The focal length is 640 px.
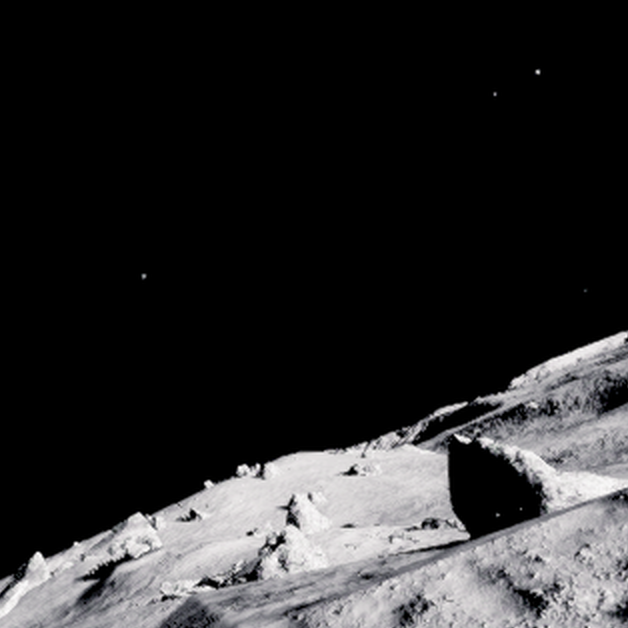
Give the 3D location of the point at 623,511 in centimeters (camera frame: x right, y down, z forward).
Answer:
(333, 234, 774)

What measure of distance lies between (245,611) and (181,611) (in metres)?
3.24

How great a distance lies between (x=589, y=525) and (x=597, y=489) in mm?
4888

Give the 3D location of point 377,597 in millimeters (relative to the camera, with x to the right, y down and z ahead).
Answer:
(630, 3122, 6757)

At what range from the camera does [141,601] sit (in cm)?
6133

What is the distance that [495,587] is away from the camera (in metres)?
6.47

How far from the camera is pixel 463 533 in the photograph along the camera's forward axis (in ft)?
106

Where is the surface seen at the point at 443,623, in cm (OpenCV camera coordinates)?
(115, 295, 594)

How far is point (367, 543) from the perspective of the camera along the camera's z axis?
108ft

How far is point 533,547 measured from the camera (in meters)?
7.25

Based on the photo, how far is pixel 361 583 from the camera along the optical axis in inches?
364

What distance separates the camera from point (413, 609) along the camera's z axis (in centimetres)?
633

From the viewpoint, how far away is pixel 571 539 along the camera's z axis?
23.8 ft

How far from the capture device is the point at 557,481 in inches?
476

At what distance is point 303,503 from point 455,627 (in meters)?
36.8
